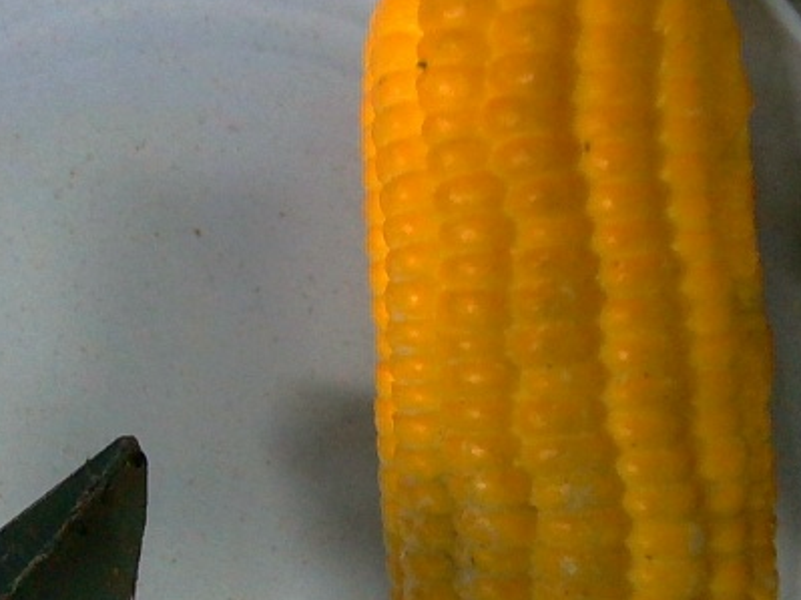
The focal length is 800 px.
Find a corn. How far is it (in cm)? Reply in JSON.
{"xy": [575, 442], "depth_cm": 8.6}
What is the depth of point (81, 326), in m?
0.128
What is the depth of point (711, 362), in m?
0.088
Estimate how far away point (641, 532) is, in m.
0.084
